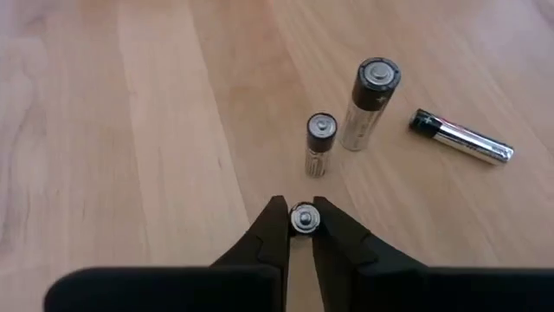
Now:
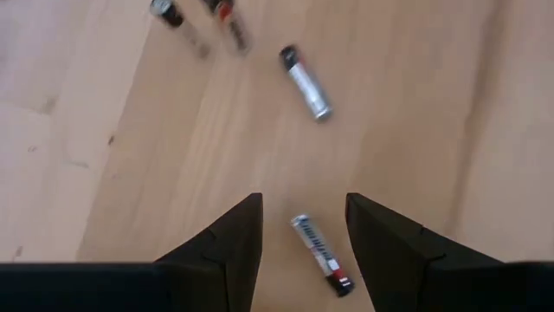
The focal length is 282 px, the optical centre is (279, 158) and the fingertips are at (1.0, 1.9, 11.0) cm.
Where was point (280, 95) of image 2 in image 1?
[429, 162]
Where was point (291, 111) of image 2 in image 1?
[457, 169]
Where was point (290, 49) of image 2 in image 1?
[424, 114]
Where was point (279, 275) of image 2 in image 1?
out of view
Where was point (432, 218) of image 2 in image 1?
out of view
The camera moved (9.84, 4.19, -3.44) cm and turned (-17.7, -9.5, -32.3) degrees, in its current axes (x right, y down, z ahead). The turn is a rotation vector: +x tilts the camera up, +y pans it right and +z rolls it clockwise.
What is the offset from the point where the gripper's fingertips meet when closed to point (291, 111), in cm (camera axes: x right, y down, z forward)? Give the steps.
Same point in image 1: (457, 169)
Lens distortion: small
With the camera's turn undone = (457, 169) rotated by (17.7, 9.5, 32.3) degrees = (510, 200)
Parallax in x = 510 − 291 = 219 px
Pixels from centre = 510 − 279 = 231 px
Depth = (focal length × move right − pixels from centre × move ahead) ÷ parallax = (282 × 9.84 − 231 × (-3.44)) ÷ 219 = (2774.88 − (-794.64)) ÷ 219 = 3569.52 ÷ 219 = 16.3 cm
Right of the camera = (x − centre x) × depth ÷ focal length = (291 − 279) × 16.3 ÷ 282 = 0.7 cm
Down from the camera = (y − centre y) × depth ÷ focal length = (111 − 158) × 16.3 ÷ 282 = -2.7 cm
Offset = (right, down, depth) − fingertips = (0.7, -2.7, 16.3) − (1.0, 1.9, 11.0) = (-0.3, -4.6, 5.3) cm
Would closing now pinch that exact spot? no
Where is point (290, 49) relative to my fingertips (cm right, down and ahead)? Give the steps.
Same point in image 1: (424, 114)
Lens distortion: small
With the camera's turn undone = (424, 114) rotated by (17.7, 9.5, 32.3) degrees = (525, 130)
Parallax in x = 525 − 290 = 235 px
Pixels from centre = 525 − 279 = 246 px
Depth = (focal length × move right − pixels from centre × move ahead) ÷ parallax = (282 × 9.84 − 246 × (-3.44)) ÷ 235 = (2774.88 − (-846.24)) ÷ 235 = 3621.12 ÷ 235 = 15.4 cm
Right of the camera = (x − centre x) × depth ÷ focal length = (290 − 279) × 15.4 ÷ 282 = 0.6 cm
Down from the camera = (y − centre y) × depth ÷ focal length = (49 − 158) × 15.4 ÷ 282 = -6.0 cm
Offset = (right, down, depth) − fingertips = (0.6, -6.0, 15.4) − (1.0, 1.9, 11.0) = (-0.4, -7.9, 4.4) cm
Would closing now pinch that exact spot? no
